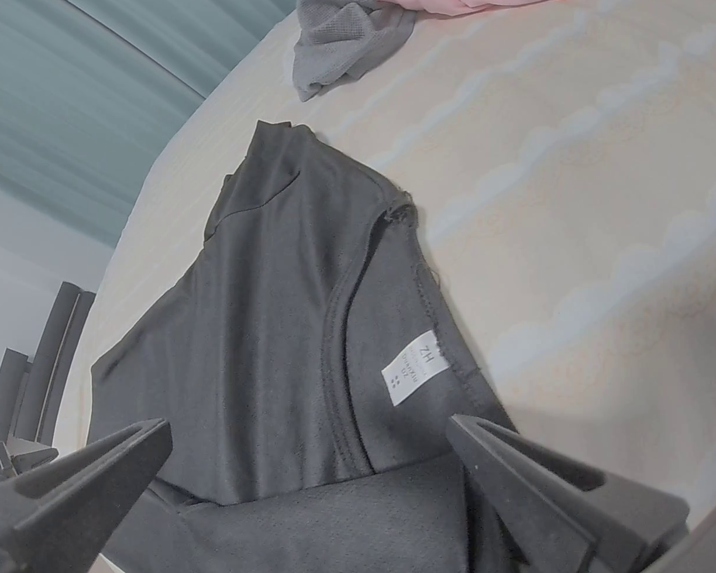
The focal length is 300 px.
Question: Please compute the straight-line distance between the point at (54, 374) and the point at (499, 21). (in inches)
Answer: It's about 103.0 inches.

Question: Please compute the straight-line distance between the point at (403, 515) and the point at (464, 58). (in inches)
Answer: It's about 11.3 inches.

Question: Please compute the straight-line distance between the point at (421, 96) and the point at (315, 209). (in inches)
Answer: It's about 4.7 inches.

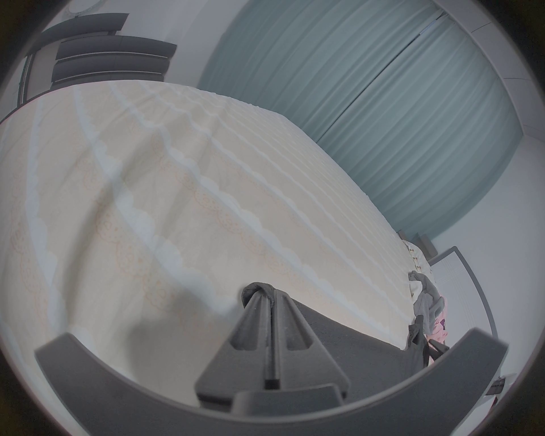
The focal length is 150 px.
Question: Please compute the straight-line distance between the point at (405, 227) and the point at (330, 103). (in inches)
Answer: It's about 58.2 inches.

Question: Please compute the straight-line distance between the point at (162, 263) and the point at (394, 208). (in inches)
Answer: It's about 69.0 inches.

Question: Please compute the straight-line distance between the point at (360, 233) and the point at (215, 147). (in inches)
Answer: It's about 14.7 inches.

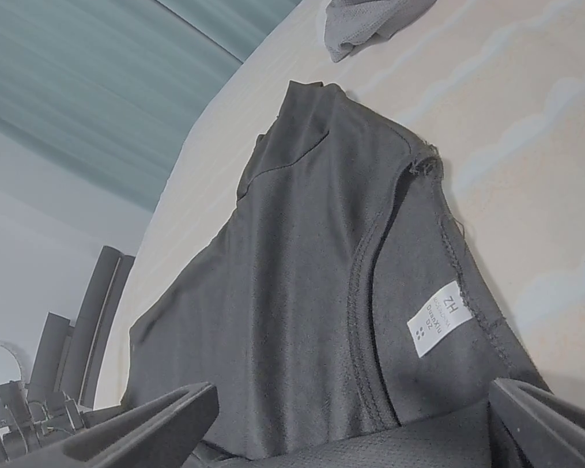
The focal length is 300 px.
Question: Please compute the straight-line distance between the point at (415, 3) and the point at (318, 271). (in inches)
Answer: It's about 10.8 inches.

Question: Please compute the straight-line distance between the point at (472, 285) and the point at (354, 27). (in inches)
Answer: It's about 11.7 inches.

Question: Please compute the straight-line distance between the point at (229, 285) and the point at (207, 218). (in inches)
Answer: It's about 7.9 inches.

